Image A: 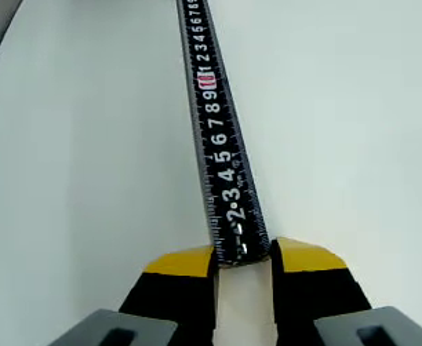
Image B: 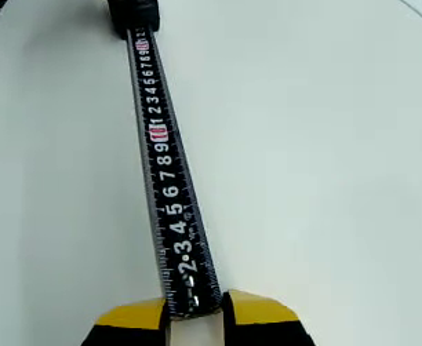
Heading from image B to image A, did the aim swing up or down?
down
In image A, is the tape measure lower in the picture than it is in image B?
no
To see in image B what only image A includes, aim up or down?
down
